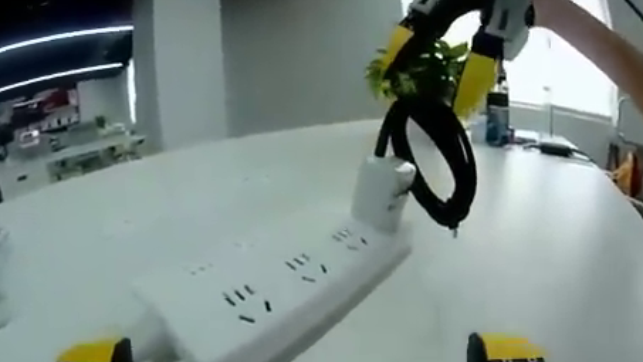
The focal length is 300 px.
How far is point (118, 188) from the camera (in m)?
0.52
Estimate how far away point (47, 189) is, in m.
0.60
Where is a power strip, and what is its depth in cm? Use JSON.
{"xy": [278, 301], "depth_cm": 15.3}
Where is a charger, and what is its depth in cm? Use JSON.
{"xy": [382, 195], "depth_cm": 21.4}
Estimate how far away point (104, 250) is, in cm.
27.4
